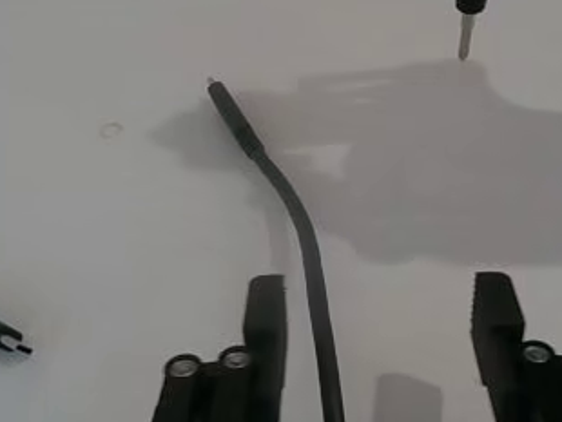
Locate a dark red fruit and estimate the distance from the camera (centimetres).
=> not in the image
I want to know how far the spot at (x=528, y=189) is from the camera.
=> 23.3cm
Which is closer to where the photo was taken from, the plug at (x=218, y=91) or the spot at (x=254, y=234)?
=> the spot at (x=254, y=234)
